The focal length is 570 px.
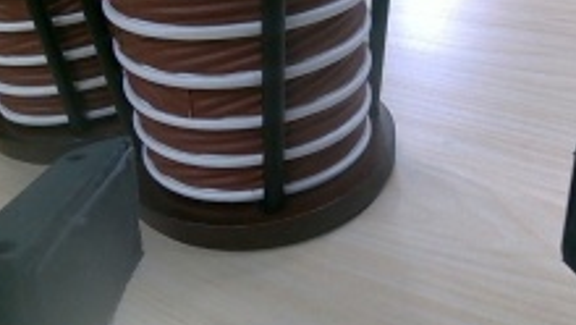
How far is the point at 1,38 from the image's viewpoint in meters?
0.221

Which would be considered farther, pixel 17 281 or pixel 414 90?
pixel 414 90

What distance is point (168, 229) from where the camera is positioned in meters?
0.196

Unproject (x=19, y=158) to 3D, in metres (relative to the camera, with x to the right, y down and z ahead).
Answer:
(-0.115, -0.002, 0.247)

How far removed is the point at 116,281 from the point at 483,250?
12.6 centimetres

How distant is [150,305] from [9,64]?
118mm

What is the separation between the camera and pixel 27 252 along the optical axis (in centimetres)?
6.7

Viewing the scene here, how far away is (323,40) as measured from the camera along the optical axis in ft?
0.544

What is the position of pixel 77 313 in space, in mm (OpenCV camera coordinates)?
(-28, 20, 77)

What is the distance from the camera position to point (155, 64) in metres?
0.168

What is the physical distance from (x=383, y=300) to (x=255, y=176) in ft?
0.179

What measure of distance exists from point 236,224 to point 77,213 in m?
0.107

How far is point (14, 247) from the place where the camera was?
68 mm

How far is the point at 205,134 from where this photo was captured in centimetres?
17.6

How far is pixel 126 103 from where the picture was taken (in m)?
0.205

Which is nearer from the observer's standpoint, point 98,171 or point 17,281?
point 17,281

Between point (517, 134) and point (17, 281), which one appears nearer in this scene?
point (17, 281)

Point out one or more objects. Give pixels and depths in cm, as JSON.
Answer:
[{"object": "cup stacks", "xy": [234, 17], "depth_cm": 15.3}]
